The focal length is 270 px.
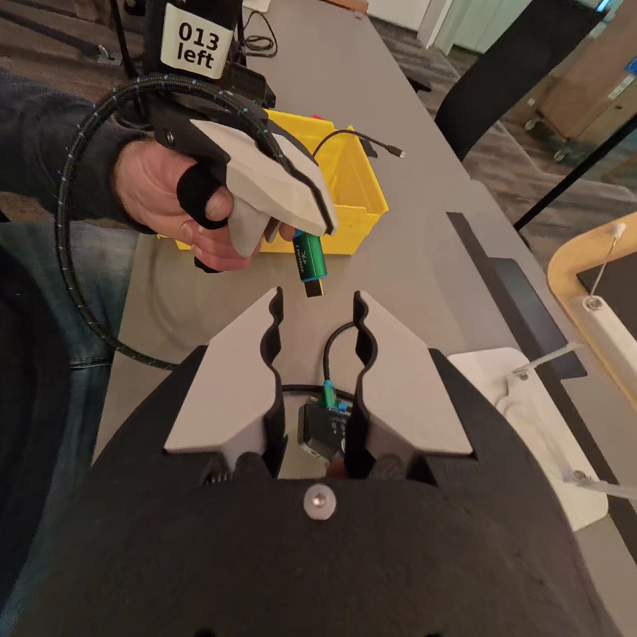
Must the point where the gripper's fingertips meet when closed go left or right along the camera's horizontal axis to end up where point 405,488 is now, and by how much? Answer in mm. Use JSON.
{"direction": "right", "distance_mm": 16}

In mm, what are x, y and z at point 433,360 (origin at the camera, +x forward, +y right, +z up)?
(88, 38, -14)

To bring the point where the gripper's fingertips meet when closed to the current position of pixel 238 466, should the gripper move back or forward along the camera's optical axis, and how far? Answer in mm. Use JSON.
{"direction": "back", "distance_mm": 95}

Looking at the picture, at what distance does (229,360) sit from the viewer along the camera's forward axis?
0.285ft

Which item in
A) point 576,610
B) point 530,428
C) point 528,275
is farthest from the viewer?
point 528,275

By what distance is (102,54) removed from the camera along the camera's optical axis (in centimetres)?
174.8

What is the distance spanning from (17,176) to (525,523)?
0.38 m

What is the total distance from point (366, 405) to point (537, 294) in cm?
63.2

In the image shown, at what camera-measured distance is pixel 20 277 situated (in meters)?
0.30

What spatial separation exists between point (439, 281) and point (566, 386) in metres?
0.26

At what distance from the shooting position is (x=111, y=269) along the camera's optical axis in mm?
363

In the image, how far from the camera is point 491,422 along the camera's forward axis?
0.07 meters

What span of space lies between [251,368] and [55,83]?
8.114 feet

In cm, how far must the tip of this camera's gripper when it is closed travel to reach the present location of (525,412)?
39.1

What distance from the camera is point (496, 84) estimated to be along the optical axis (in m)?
0.92

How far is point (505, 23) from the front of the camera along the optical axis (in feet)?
12.54

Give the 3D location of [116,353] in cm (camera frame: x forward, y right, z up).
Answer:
(28.9, -21.8, -3.8)

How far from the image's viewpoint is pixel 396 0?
3591mm

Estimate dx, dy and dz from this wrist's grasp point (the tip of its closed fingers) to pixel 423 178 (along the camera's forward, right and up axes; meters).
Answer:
(0.500, 0.257, 0.327)

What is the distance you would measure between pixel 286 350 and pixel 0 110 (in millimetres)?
315

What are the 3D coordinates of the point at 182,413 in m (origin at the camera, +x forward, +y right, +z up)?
(0.070, -0.035, -0.025)

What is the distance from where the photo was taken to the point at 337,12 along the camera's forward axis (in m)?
1.20

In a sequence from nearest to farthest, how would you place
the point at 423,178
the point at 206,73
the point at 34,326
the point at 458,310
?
the point at 206,73 < the point at 34,326 < the point at 458,310 < the point at 423,178

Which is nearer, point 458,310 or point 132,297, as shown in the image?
point 132,297

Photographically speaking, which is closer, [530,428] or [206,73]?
[206,73]

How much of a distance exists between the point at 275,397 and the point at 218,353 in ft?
0.09

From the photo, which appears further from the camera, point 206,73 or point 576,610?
point 206,73
